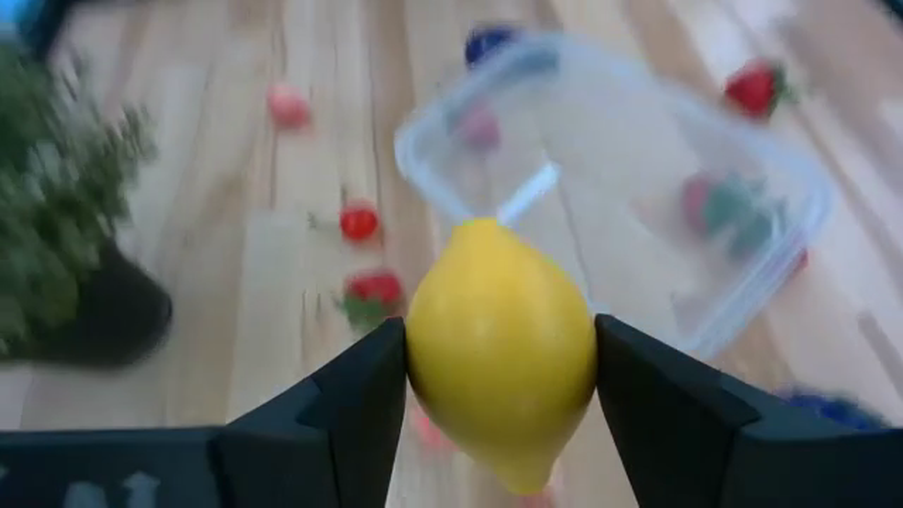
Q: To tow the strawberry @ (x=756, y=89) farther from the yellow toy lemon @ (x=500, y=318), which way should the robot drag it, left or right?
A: right
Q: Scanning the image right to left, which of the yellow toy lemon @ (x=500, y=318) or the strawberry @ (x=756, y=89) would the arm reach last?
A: the yellow toy lemon
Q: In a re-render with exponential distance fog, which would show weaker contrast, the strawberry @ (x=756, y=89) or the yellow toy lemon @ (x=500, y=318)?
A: the strawberry
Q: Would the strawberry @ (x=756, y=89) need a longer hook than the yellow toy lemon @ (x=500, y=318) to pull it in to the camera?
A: yes
